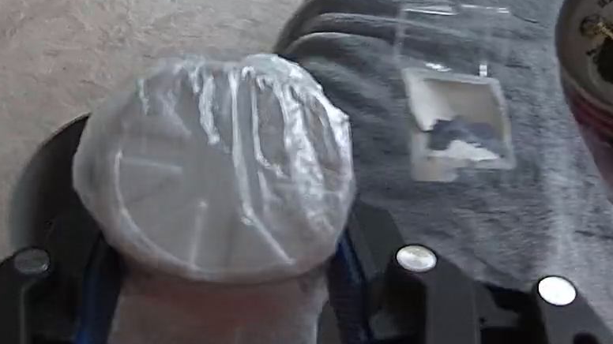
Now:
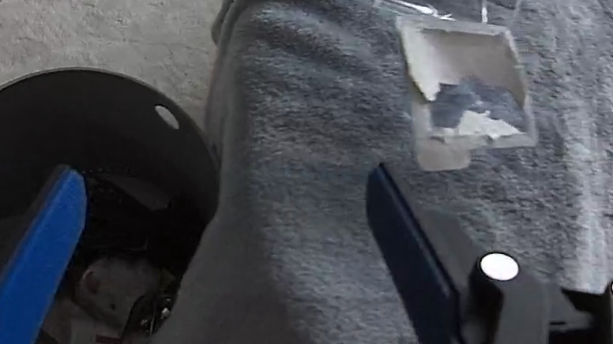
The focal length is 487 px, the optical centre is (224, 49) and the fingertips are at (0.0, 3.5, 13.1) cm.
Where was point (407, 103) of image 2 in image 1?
[409, 133]
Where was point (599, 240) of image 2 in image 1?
[570, 250]
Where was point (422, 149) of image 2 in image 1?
[415, 166]
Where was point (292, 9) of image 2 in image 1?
[327, 63]
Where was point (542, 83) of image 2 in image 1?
[528, 124]
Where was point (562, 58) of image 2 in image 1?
[549, 106]
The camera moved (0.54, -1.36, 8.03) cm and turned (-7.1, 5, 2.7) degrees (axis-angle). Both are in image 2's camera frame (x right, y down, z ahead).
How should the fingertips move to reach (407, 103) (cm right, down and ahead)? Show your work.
In image 1: (409, 133)
Lens distortion: too large to triangulate
Depth by eye ≈ 23.4 cm
Right of the camera ≈ 9.3 cm
Down from the camera ≈ 2.7 cm
Offset = (right, down, depth) - fingertips = (9.3, 2.7, 23.4) - (0.0, 3.5, 13.1) = (9.3, -0.8, 10.3) cm
Between the fingers? no
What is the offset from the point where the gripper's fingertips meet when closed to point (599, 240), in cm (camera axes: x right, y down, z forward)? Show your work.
In image 1: (570, 250)
Lens distortion: too large to triangulate
Depth by eye ≈ 18.9 cm
Right of the camera ≈ 20.3 cm
Down from the camera ≈ 10.3 cm
Offset = (right, down, depth) - fingertips = (20.3, 10.3, 18.9) - (0.0, 3.5, 13.1) = (20.3, 6.8, 5.8) cm
Between the fingers? no
